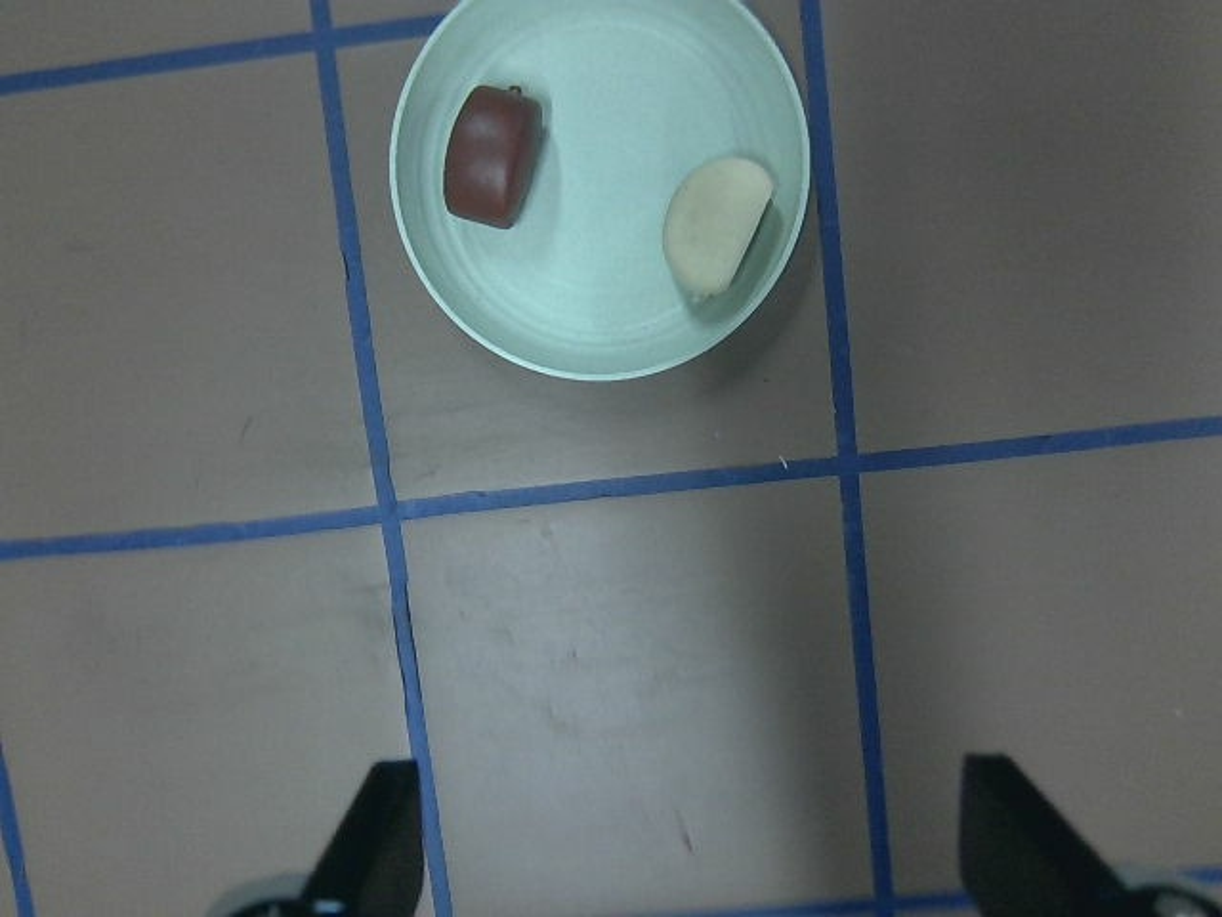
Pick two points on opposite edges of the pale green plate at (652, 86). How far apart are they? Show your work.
Actual span ≈ 19.7 cm
Edges: (392, 190), (806, 190)
Span in pixels = 806 − 392 = 414 px
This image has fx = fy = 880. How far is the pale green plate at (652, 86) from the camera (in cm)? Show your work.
Distance = focal length × actual span ÷ span in pixels = 880 × 19.7 ÷ 414 = 41.9 cm
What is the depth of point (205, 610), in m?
0.478
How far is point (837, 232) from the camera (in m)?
0.442
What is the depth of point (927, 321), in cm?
44.5
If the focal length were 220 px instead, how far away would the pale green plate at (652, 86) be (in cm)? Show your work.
Distance = focal length × actual span ÷ span in pixels = 220 × 19.7 ÷ 414 = 10.5 cm
